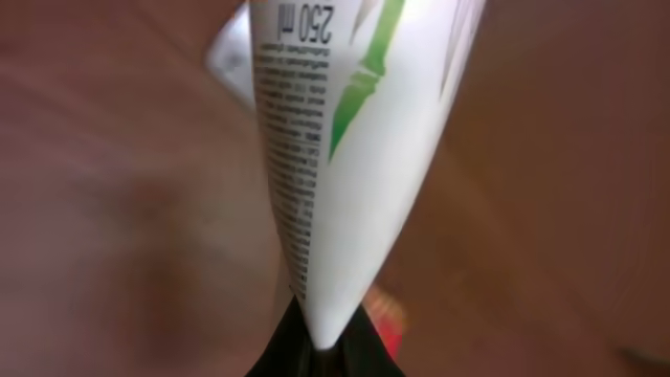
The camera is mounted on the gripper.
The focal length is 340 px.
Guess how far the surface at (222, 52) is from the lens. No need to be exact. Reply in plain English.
In camera coordinates, the surface at (222, 52) has a depth of 28 cm.
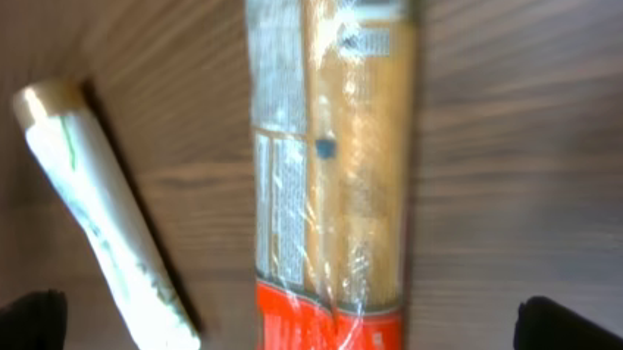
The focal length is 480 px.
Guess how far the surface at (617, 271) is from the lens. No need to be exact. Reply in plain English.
In camera coordinates, the surface at (617, 271) has a depth of 20 cm.
